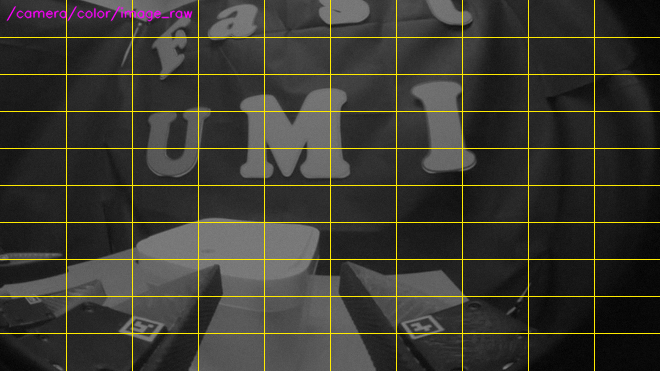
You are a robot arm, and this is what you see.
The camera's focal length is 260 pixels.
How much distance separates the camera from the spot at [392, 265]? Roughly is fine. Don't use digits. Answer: Seventy-one centimetres.
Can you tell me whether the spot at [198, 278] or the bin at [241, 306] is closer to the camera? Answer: The spot at [198, 278].
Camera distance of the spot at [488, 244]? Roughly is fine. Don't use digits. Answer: Sixty-four centimetres.
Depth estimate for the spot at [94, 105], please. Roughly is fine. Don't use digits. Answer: Seventy-two centimetres.
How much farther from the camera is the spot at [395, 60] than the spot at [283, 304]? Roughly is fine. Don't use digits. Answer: Forty-five centimetres.
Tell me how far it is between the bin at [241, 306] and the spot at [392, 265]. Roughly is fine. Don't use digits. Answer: Sixty centimetres.
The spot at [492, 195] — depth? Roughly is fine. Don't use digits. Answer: Sixty-three centimetres.
